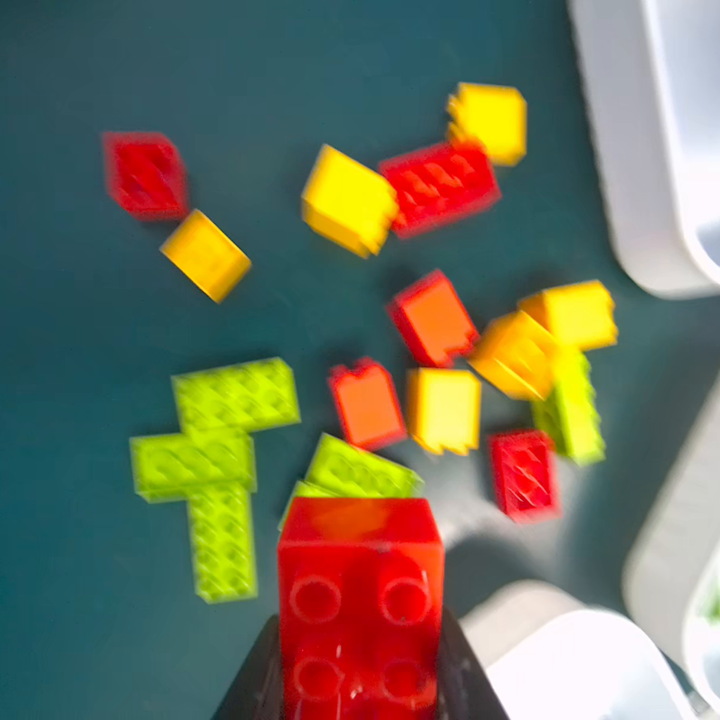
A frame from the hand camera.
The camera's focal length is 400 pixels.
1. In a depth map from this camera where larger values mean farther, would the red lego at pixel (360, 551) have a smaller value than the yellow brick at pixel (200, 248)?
Yes.
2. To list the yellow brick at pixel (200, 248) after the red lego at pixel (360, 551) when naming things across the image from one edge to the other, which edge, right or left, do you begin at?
Right.
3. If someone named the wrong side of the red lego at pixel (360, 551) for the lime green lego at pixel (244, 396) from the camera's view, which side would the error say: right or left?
Right.
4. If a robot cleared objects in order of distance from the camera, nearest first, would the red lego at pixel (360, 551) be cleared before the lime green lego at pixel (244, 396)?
Yes.
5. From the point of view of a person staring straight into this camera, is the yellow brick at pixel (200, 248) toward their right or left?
Right.
